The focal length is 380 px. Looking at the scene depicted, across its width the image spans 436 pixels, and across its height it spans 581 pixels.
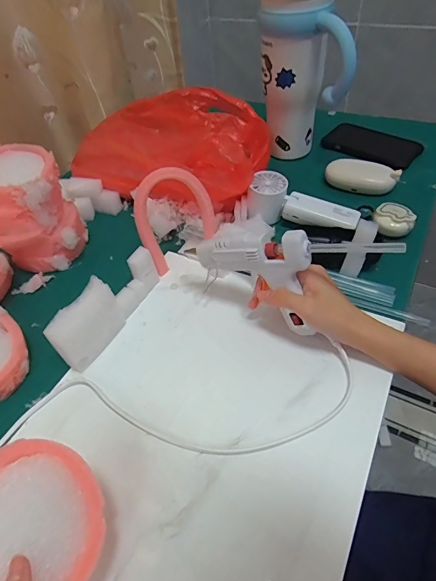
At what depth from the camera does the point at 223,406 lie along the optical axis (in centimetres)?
36.5

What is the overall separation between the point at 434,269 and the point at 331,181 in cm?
96.6

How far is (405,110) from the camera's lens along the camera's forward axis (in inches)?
40.56

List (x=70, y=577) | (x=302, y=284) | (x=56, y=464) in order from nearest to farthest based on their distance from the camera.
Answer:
(x=70, y=577), (x=56, y=464), (x=302, y=284)

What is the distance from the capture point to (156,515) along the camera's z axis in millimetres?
306

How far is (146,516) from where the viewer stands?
1.000 feet

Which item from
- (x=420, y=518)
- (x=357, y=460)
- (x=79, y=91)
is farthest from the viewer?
(x=79, y=91)

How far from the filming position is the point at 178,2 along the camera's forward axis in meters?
1.08

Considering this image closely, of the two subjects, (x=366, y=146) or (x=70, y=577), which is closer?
(x=70, y=577)

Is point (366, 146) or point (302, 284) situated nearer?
point (302, 284)

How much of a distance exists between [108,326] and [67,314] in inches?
1.93

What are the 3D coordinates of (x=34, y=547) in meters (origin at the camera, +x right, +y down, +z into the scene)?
(-0.118, 0.165, 0.245)

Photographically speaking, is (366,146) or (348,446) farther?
(366,146)

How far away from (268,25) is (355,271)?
352 millimetres

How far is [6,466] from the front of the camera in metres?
0.26

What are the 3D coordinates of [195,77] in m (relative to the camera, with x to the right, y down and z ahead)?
(-0.070, -0.668, 1.196)

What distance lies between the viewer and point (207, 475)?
12.73 inches

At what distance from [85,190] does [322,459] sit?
48.5cm

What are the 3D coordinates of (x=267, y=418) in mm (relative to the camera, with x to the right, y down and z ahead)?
(46, 118, 351)

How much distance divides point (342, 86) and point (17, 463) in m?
0.55

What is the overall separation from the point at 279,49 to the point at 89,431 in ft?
1.74

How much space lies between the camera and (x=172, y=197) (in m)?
0.55

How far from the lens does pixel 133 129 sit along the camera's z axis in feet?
1.93
